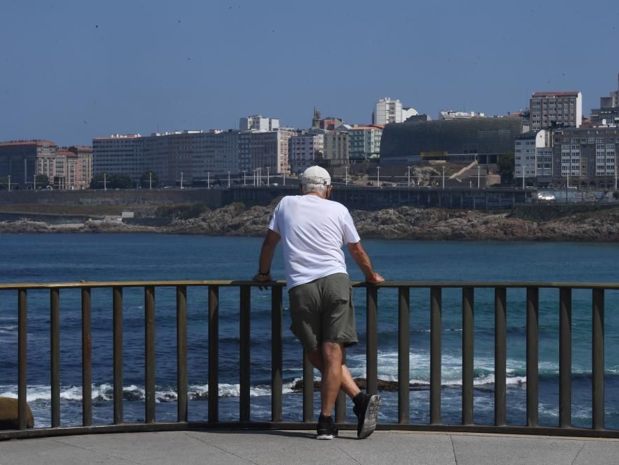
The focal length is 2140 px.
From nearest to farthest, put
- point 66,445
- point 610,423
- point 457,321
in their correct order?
point 66,445
point 610,423
point 457,321

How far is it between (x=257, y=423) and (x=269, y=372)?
2669cm

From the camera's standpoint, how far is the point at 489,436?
1216 cm

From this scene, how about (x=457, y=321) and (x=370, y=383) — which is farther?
(x=457, y=321)

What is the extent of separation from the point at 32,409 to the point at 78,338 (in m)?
21.8

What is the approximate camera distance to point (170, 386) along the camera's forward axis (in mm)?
37282

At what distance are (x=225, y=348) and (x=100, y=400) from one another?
14.9 meters

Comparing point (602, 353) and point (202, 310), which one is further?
point (202, 310)

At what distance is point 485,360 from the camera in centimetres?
4609

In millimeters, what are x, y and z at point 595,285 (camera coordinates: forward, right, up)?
(12327, 1646, -304)

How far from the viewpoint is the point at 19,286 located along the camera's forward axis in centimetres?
1248

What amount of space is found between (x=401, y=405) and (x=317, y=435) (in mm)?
681

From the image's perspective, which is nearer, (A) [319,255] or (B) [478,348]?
(A) [319,255]

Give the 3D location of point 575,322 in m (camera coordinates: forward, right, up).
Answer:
(65.87, 8.18, -2.76)

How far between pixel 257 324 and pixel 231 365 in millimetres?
19656

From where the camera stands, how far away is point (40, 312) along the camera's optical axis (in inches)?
2842

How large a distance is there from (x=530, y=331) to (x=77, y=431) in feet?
8.81

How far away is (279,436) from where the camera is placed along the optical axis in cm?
1227

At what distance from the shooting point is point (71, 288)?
43.1ft

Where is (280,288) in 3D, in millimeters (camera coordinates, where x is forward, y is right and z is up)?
(12984, -177, -342)

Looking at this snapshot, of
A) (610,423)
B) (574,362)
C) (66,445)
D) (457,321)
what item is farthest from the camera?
(457,321)

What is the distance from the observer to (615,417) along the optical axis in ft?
103

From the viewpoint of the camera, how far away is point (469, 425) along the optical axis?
12.3 metres
